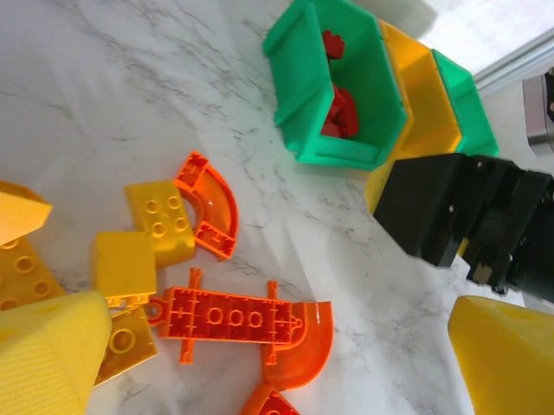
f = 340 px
If only the orange arch can be moved, which way, left or right, should it go in the camera image to line up with the gripper? Format: JSON -> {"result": "right"}
If this photo were flipped vertically, would the orange arch appear on the left or right side of the gripper? Format: JSON -> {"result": "left"}
